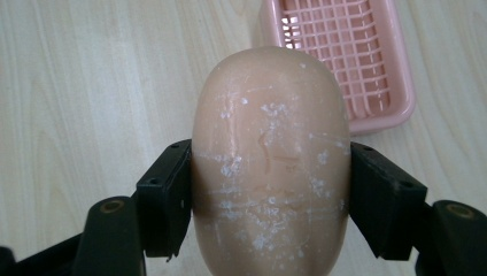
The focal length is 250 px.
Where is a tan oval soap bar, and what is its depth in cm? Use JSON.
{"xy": [271, 161], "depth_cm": 7.2}
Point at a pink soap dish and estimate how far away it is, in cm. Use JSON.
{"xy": [346, 31], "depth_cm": 18.0}
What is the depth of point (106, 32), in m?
0.20
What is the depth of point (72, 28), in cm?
19.6
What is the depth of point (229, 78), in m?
0.08
